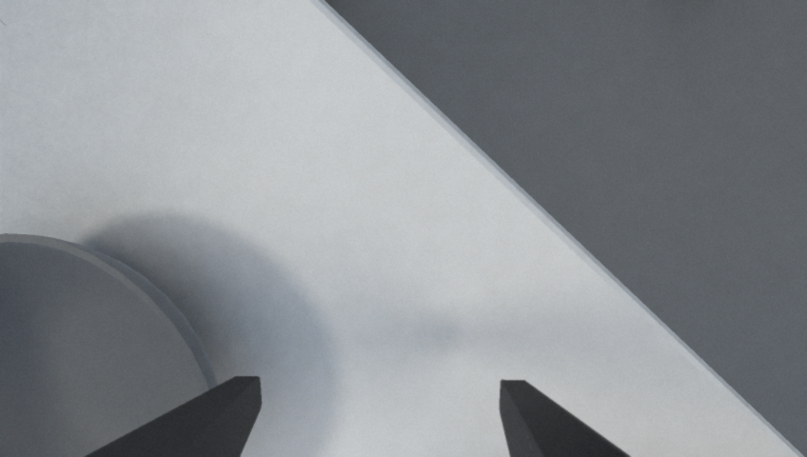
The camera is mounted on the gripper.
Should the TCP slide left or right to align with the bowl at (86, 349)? left
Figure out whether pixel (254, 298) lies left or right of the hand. left
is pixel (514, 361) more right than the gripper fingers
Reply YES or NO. YES
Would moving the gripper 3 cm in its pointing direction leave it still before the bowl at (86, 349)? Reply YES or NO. YES
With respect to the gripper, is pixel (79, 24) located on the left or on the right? left
